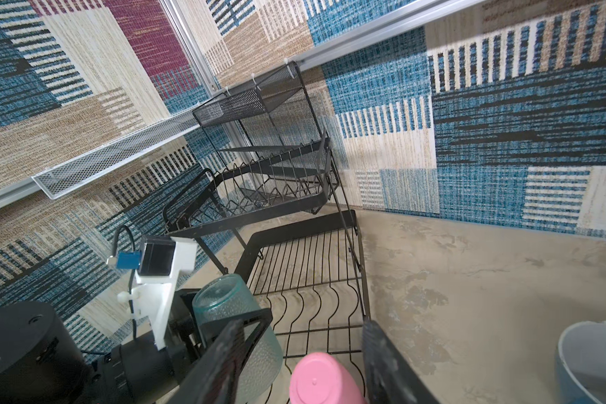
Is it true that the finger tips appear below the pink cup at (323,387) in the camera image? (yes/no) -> No.
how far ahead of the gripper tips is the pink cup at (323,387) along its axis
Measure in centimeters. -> 7.2 cm or so.
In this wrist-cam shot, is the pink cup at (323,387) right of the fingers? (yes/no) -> yes
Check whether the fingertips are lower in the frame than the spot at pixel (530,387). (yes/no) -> No.
